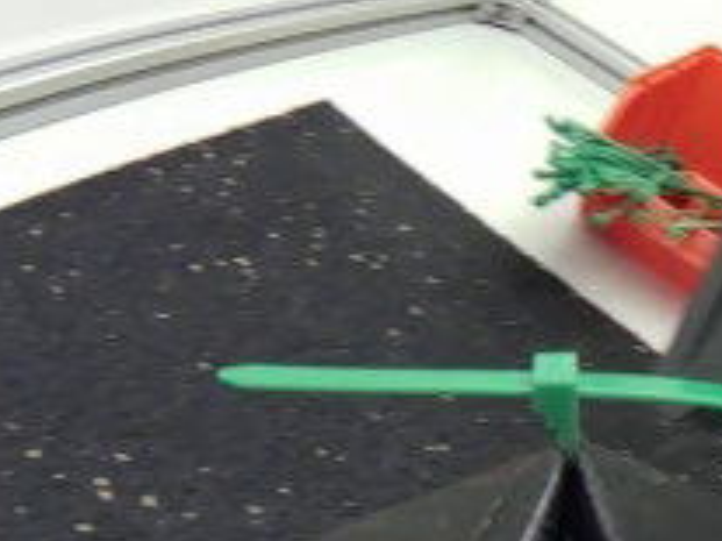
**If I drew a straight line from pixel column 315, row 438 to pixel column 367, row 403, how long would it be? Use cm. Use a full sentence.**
As the crow flies, pixel column 315, row 438 to pixel column 367, row 403 is 3.7 cm.

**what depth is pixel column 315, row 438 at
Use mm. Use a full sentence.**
The depth of pixel column 315, row 438 is 375 mm.

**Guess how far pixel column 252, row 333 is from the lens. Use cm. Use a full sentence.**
Along the camera's viewing axis, pixel column 252, row 333 is 41.6 cm out.

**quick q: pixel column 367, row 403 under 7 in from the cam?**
Nope.

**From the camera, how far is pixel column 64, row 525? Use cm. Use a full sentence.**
The depth of pixel column 64, row 525 is 30.7 cm.

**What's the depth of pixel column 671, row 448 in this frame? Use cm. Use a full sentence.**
The distance between the lens and pixel column 671, row 448 is 41.8 cm.

